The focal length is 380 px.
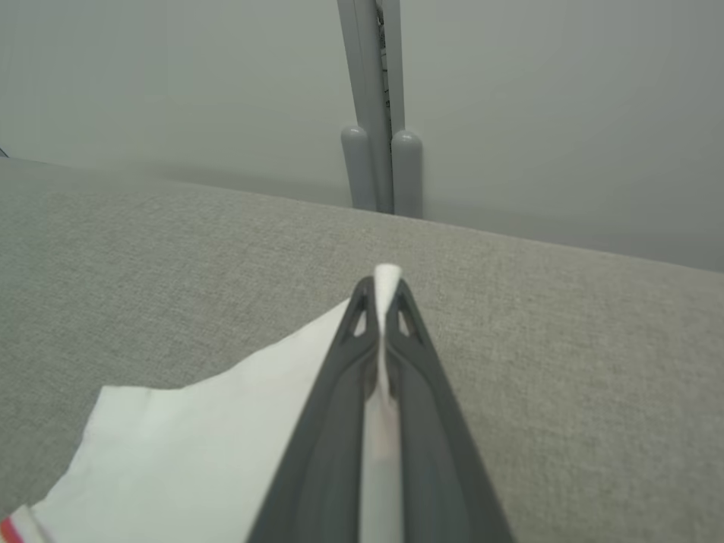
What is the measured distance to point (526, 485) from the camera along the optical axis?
114 mm

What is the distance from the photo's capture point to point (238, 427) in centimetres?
13.4

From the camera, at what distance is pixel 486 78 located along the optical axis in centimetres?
37.3

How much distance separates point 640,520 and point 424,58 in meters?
0.413

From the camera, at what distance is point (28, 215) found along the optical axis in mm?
256

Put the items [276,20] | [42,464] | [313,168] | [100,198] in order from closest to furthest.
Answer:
[42,464] → [100,198] → [276,20] → [313,168]

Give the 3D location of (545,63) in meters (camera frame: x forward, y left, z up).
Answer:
(0.338, -0.175, 0.199)

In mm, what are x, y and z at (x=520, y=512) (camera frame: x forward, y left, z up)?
(109, -48, -73)

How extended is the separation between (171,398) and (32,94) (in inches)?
35.75

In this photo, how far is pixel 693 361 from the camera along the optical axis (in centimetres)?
13.6

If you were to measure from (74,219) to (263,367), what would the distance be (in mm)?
190

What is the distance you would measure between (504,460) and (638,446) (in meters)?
0.046

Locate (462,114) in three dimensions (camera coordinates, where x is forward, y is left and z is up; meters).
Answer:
(0.414, -0.114, 0.179)

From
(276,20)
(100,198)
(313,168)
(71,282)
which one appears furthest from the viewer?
(313,168)

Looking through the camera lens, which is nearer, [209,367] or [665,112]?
[209,367]

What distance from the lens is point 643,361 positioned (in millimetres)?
138

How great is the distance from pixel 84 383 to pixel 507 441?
0.167 metres

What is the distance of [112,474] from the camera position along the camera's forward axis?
0.128 m

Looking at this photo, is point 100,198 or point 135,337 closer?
point 135,337

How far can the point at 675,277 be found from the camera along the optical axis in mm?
170

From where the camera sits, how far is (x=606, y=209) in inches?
16.66

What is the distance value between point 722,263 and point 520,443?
0.474 metres
